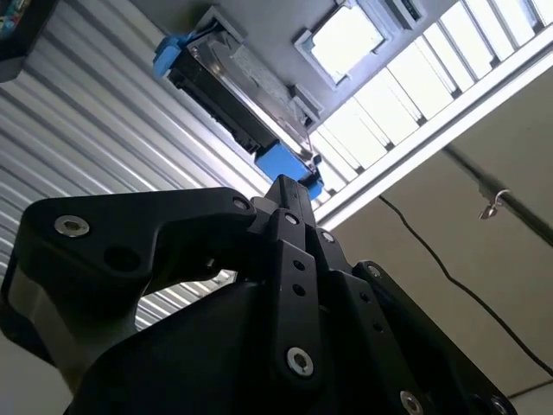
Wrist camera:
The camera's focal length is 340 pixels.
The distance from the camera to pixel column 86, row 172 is 376 millimeters.
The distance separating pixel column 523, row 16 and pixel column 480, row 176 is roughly 282 millimeters.
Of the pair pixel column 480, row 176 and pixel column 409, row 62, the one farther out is pixel column 480, row 176.
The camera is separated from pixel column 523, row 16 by 297 millimeters.
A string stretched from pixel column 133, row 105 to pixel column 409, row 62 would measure 269 millimeters.
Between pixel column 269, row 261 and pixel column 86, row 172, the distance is 354 millimeters.
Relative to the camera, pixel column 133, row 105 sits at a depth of 337 millimeters.
